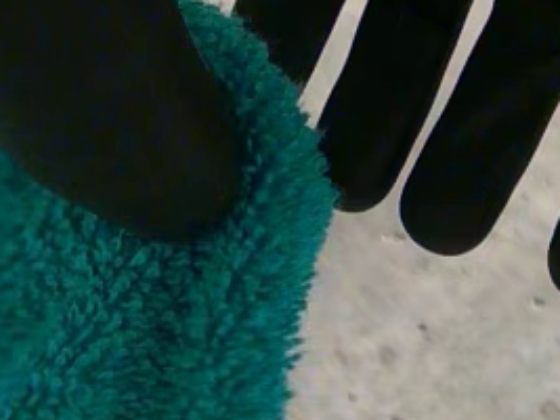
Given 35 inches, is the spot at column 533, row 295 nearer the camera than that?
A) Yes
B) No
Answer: A) Yes
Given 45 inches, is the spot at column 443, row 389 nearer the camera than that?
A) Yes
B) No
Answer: A) Yes
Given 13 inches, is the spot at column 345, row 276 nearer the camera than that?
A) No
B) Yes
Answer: A) No
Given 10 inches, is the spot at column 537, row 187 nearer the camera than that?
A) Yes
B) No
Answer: B) No
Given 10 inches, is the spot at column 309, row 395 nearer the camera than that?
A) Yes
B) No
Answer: B) No
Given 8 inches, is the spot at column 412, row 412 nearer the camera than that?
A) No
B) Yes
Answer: A) No
